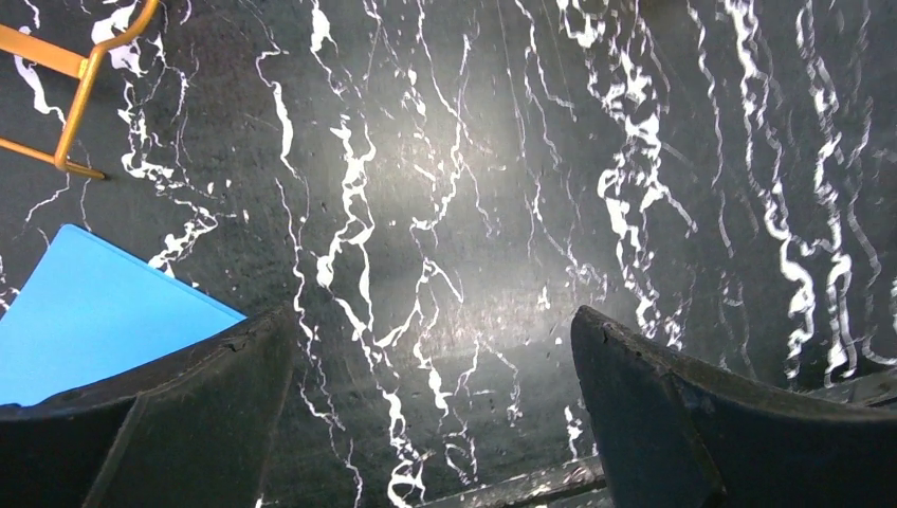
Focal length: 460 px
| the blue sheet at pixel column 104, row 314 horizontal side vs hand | Left. |
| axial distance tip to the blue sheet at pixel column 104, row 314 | 7.5cm. |
